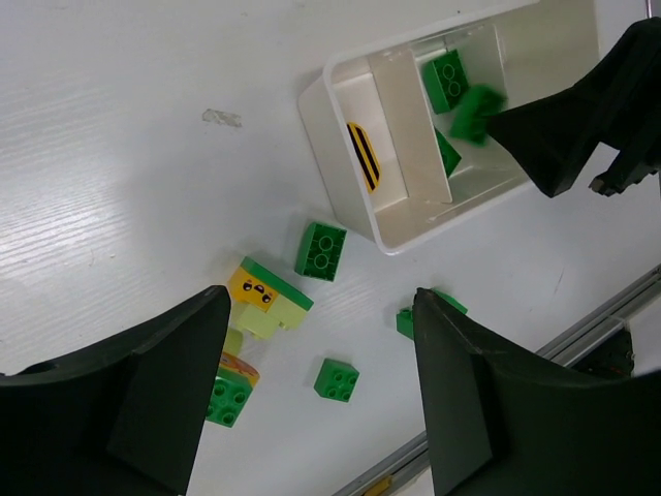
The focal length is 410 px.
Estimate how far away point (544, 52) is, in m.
0.40
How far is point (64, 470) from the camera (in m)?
0.06
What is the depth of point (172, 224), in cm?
32.0
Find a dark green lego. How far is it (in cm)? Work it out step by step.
Location: (444, 74)
Edges: (437, 58), (454, 107)
Span in the image = √((454 − 437)² + (107 − 58)²) = 52 px
Actual span ≈ 4.6 cm
Distance from the camera = focal length × actual span / span in the image = 410 × 4.6 / 52 = 36.3 cm
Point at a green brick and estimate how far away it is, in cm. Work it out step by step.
Location: (320, 252)
Edges: (313, 277), (326, 225)
Span in the image = √((326 − 313)² + (277 − 225)²) = 54 px
Actual span ≈ 4.7 cm
Distance from the camera = focal length × actual span / span in the image = 410 × 4.7 / 54 = 35.7 cm
